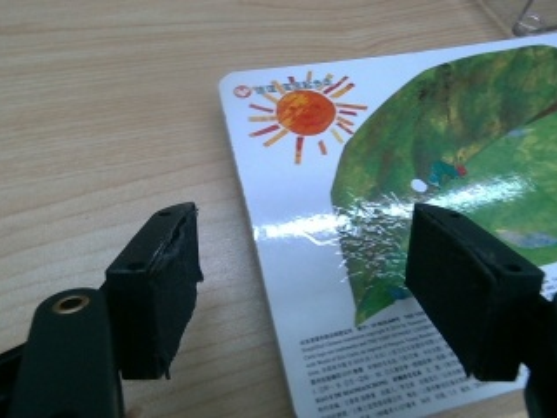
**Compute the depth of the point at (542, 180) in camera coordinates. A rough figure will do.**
14 cm.

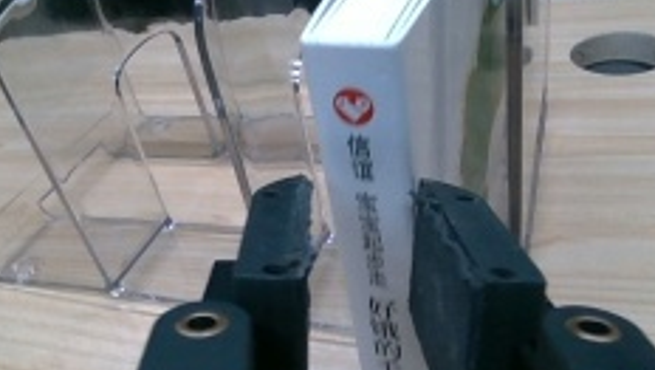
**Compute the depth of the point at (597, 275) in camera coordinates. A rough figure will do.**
22 cm.

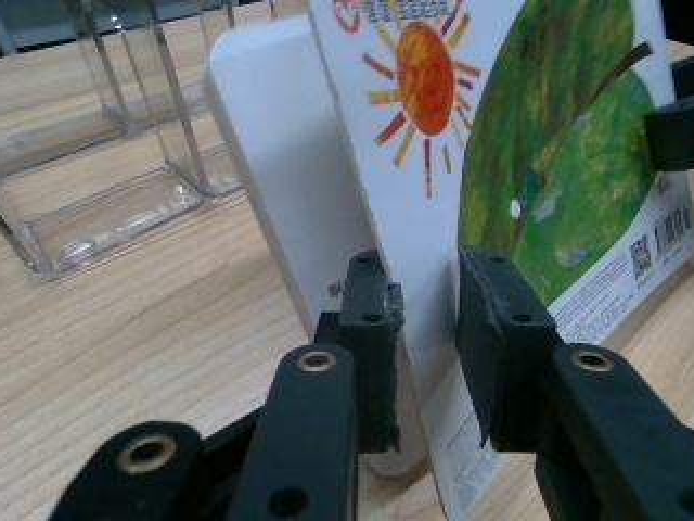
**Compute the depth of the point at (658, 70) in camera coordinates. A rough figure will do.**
17 cm.

